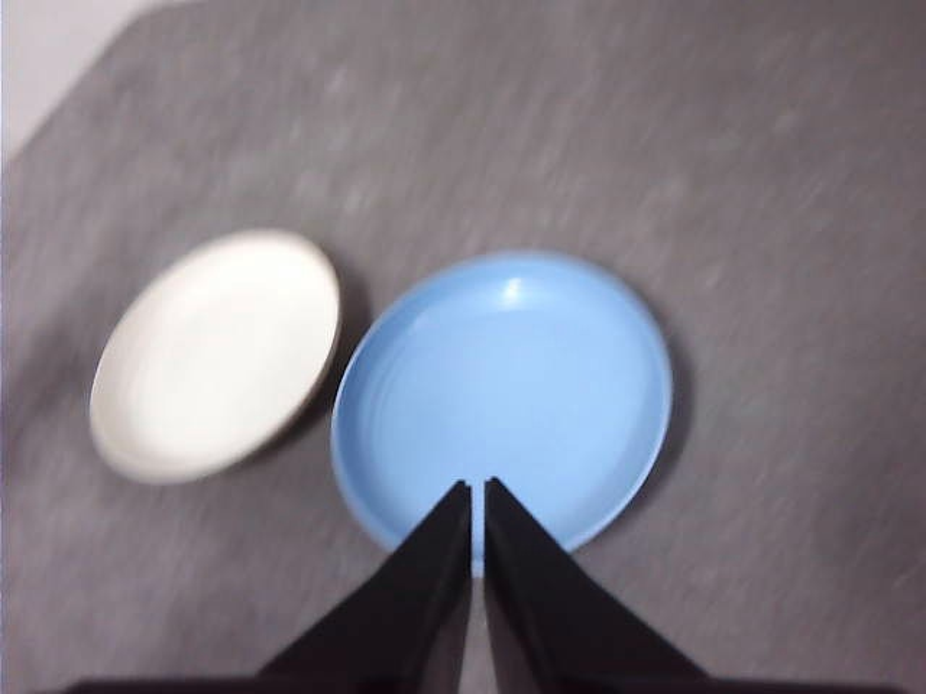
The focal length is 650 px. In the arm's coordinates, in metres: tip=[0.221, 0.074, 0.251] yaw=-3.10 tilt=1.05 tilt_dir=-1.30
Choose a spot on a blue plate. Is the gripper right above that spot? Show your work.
Blue plate: at (518, 369)
Going straight down, the gripper lands: below the image
Error right in the image ~ -0.053 m
Error up in the image ~ 0.178 m
Image right, in the arm's axes = (cos(yaw), sin(yaw)) = (cos(-3.10), sin(-3.10)) = (-0.999, -0.042)
Image up, in the arm's axes = (-sin(yaw), cos(yaw)) = (0.042, -0.999)
Move = error right * image right + error up * image up = -0.053 * (-0.999, -0.042) + 0.178 * (0.042, -0.999) = (0.060, -0.176) m
New position = tip + move = (0.221, 0.074) + (0.060, -0.176) = (0.281, -0.102) m
Distance to move = sqrt(0.060**2 + (-0.176)**2) = 0.186 m
Lined up (within 0.02 m)? 0.186 >= 0.02, so no
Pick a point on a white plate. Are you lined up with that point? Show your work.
White plate: at (217, 354)
Going straight down, the gripper lands: below the image
Error right in the image ~ -0.279 m
Error up in the image ~ 0.233 m
Image right, in the arm's axes = (cos(yaw), sin(yaw)) = (cos(-3.10), sin(-3.10)) = (-0.999, -0.042)
Image up, in the arm's axes = (-sin(yaw), cos(yaw)) = (0.042, -0.999)
Move = error right * image right + error up * image up = -0.279 * (-0.999, -0.042) + 0.233 * (0.042, -0.999) = (0.289, -0.221) m
New position = tip + move = (0.221, 0.074) + (0.289, -0.221) = (0.510, -0.147) m
Distance to move = sqrt(0.289**2 + (-0.221)**2) = 0.364 m
Lined up (within 0.02 m)? 0.364 >= 0.02, so no
